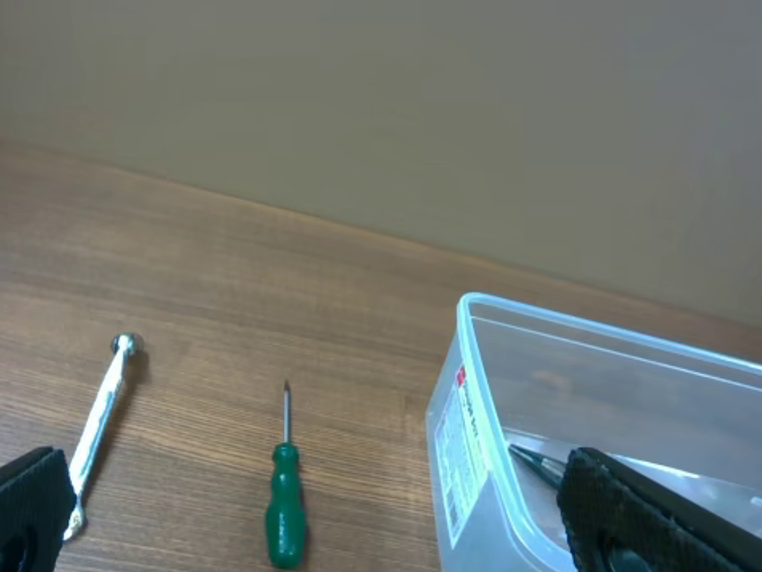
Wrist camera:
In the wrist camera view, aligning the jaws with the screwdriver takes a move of 18 mm to the left and 145 mm down.
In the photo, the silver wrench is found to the left of the gripper.
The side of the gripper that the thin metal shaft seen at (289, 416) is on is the left.
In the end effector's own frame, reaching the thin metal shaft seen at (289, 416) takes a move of 21 mm to the left, 151 mm down and 196 mm forward.
